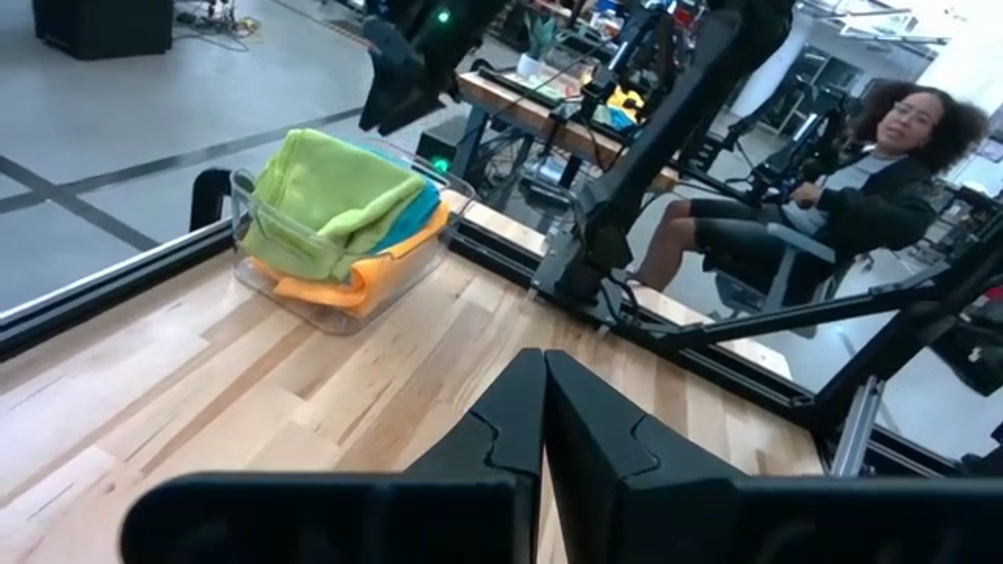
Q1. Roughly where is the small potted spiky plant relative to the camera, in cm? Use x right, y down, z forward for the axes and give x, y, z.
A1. 10.2, -88.4, 200.7

